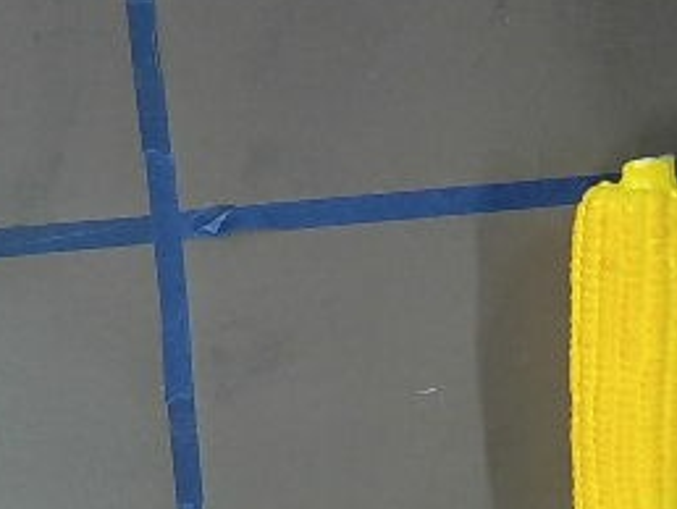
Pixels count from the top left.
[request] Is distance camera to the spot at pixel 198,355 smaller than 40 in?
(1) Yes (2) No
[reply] 1
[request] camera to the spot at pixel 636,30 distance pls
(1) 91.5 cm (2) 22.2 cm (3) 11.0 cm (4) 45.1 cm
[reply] 4
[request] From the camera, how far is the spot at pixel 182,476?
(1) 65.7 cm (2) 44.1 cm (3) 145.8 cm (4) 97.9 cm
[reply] 2
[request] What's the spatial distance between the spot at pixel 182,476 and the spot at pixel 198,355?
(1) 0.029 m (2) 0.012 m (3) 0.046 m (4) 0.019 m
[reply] 3
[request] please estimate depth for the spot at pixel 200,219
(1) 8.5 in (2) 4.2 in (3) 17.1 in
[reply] 3
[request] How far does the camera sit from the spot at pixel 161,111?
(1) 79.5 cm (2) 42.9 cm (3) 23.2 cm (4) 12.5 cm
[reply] 2
